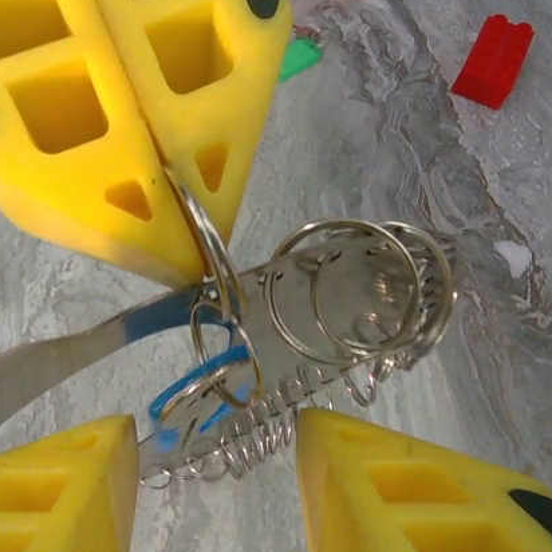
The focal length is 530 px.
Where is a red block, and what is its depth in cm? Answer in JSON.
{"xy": [488, 77], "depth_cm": 31.7}
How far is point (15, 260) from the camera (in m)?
0.263
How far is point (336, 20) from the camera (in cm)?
37.0
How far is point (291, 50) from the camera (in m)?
0.347
